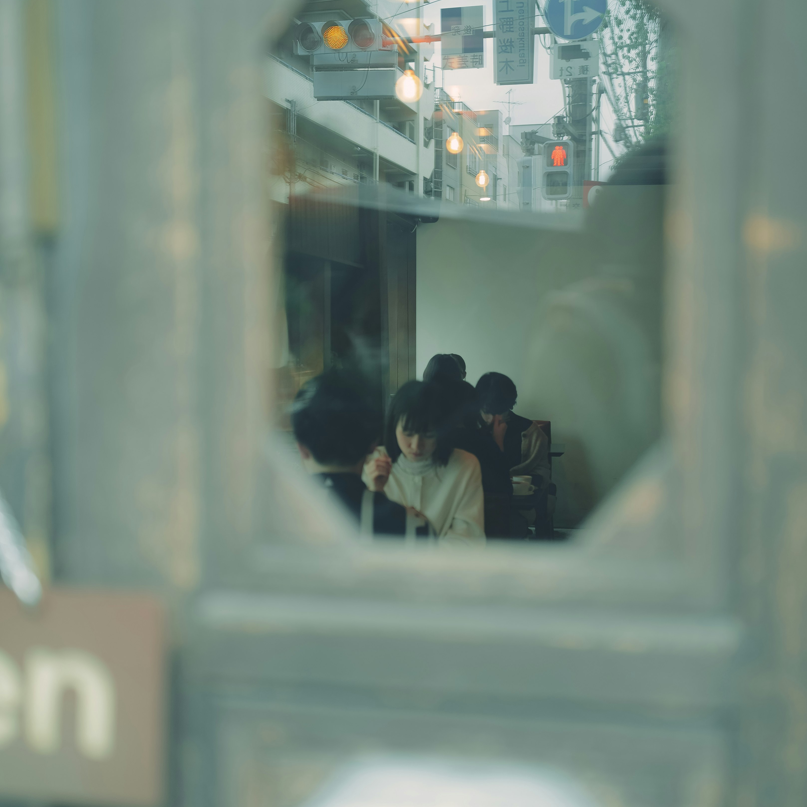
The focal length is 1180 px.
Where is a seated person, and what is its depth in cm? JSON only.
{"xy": [345, 449], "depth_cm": 395.6}
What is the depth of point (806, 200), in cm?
244.2
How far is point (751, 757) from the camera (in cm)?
248.1
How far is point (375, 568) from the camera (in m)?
2.533
